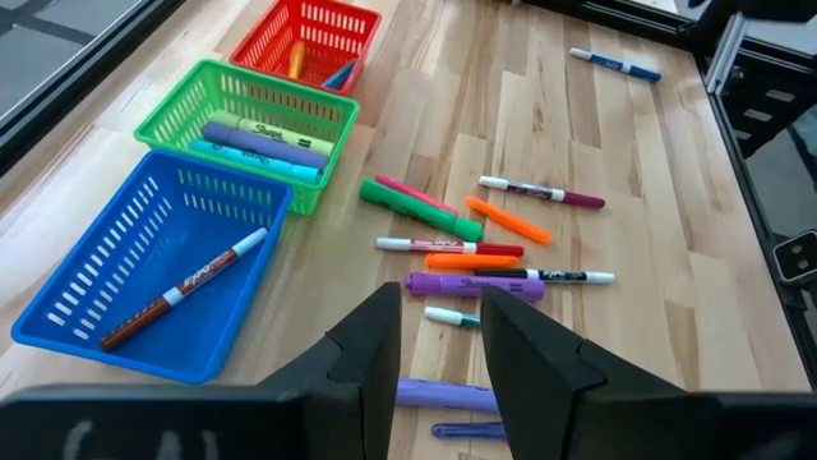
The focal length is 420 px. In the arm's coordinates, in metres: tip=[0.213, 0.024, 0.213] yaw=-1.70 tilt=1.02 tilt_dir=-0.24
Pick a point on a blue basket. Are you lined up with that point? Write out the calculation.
Blue basket: pixel (188, 205)
Spot straight below the gripper: (372, 457)
Error right in the picture ≈ -0.169 m
Error up in the picture ≈ 0.180 m
Picture right, in the arm's axes = (cos(yaw), sin(yaw)) = (cos(-1.70), sin(-1.70)) = (-0.129, -0.992)
Picture up, in the arm's axes = (-sin(yaw), cos(yaw)) = (0.992, -0.129)
Move = error right * picture right + error up * picture up = -0.169 * (-0.129, -0.992) + 0.180 * (0.992, -0.129) = (0.200, 0.144) m
Target = tip + move = (0.213, 0.024) + (0.200, 0.144) = (0.413, 0.168) m
Length of the move = sqrt(0.200^2 + 0.144^2) = 0.246 m
Lined up (within 0.02 m)? 0.246 >= 0.02, so no
